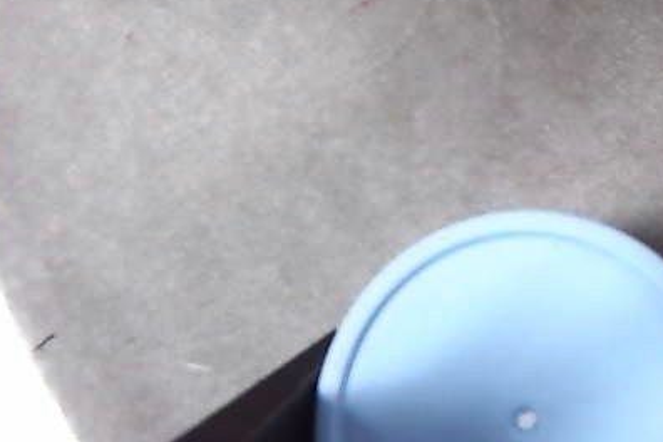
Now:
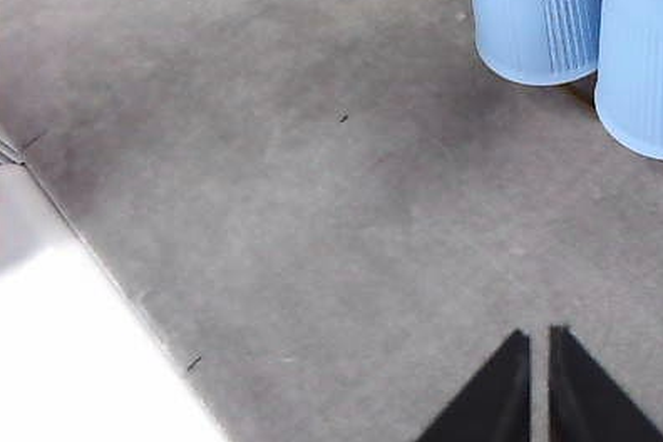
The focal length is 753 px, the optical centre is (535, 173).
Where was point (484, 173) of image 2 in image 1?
[554, 63]
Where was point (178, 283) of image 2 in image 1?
[19, 189]
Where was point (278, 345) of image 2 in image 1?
[177, 338]
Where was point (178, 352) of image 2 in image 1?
[19, 314]
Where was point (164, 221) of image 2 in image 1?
out of view
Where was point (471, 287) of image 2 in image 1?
hidden
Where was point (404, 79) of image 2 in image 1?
out of view
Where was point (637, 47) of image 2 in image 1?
out of view
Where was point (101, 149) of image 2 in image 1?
out of view
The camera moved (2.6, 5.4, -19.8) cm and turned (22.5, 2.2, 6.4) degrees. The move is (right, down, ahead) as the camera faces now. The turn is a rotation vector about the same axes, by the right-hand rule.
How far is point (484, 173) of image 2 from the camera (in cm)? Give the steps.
In image 1: (554, 63)
Lens distortion: small
With the camera's turn undone = (554, 63) rotated by (-22.5, -2.2, -6.4) degrees = (529, 363)
Disparity in y = 363 - 173 = 190 px
Pixels from centre = 363 - 173 = 190 px
Depth = (focal length * move down - pixels from centre * move ahead) / disparity = (753 * 5.4 - 190 * (-19.8)) / 190 = (4066.2 - (-3762)) / 190 = 7828.2 / 190 = 41.2 cm
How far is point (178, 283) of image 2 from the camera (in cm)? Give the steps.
In image 1: (19, 189)
Lens distortion: small
With the camera's turn undone = (19, 189) rotated by (-22.5, -2.2, -6.4) degrees = (-62, 580)
Disparity in y = 580 - 283 = 297 px
Pixels from centre = 580 - 173 = 407 px
Depth = (focal length * move down - pixels from centre * move ahead) / disparity = (753 * 5.4 - 407 * (-19.8)) / 297 = (4066.2 - (-8058.6)) / 297 = 12124.8 / 297 = 40.8 cm
